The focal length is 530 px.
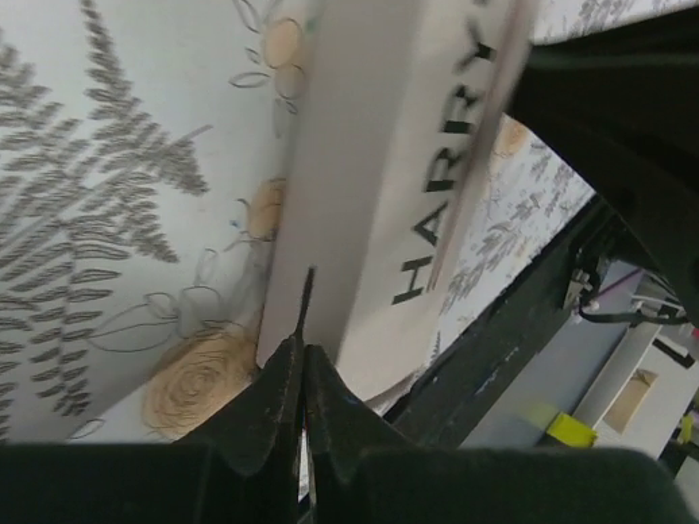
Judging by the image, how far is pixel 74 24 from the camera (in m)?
0.093

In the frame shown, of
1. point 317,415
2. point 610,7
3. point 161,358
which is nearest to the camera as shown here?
point 317,415

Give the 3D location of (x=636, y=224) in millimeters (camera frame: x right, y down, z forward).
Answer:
(73, -9, 140)

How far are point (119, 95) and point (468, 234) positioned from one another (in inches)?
7.54

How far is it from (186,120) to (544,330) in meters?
0.413

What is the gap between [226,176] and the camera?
0.134 meters

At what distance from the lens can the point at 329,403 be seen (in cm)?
9.6

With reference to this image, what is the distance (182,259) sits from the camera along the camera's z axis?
0.134 meters

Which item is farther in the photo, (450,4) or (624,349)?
(624,349)

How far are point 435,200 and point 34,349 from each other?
0.106m

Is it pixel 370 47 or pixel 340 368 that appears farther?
pixel 340 368

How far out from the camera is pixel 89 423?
0.131 m

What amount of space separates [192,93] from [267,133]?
0.026 metres

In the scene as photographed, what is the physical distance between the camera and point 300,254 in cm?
15.0

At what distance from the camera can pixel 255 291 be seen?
16.1 centimetres

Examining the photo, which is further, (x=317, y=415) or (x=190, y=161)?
(x=190, y=161)

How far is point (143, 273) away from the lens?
0.414 ft

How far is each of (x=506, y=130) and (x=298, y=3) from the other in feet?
0.474

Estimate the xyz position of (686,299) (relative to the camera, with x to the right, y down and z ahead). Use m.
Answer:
(0.074, 0.008, 0.122)

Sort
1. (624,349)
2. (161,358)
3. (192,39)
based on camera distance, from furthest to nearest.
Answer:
(624,349)
(161,358)
(192,39)

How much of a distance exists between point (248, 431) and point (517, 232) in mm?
264

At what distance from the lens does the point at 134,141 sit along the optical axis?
0.111 meters

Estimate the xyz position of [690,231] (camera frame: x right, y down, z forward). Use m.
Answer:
(0.075, -0.007, 0.122)
